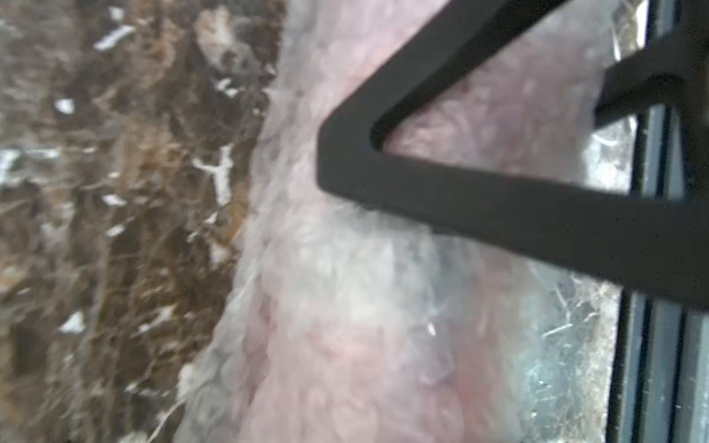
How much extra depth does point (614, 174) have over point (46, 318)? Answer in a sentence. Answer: Along the optical axis, point (614, 174) is offset behind point (46, 318) by 11.0 cm.
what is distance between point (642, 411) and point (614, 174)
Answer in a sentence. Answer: A string stretched from point (642, 411) to point (614, 174) would measure 10.9 cm.
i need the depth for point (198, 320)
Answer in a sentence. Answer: The estimated depth of point (198, 320) from the camera is 11.0 cm.
